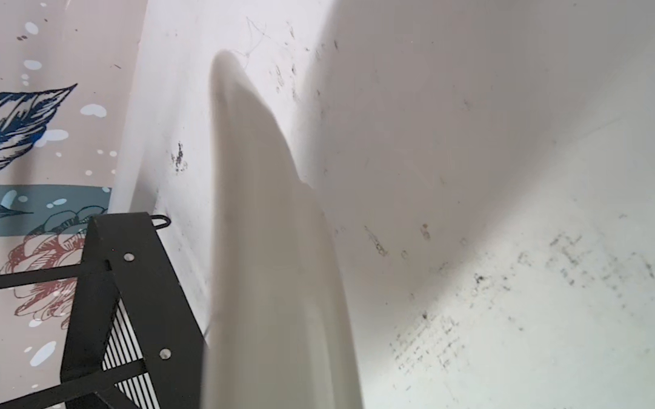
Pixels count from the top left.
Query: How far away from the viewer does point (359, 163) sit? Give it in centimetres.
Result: Around 23.4 cm.
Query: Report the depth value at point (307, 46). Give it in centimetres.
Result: Point (307, 46) sits about 26.3 cm away.
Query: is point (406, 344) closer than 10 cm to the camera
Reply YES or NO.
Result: NO.
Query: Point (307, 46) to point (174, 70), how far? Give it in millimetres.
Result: They're about 194 mm apart.
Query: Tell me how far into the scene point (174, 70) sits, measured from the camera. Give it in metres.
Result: Roughly 0.400 m.
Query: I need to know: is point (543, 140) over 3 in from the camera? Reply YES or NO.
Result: YES.
